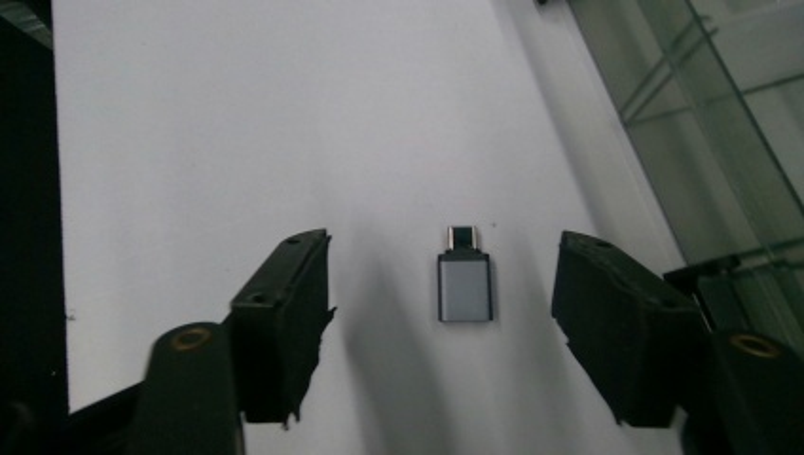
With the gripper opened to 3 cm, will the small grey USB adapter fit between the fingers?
yes
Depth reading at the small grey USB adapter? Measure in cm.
11 cm
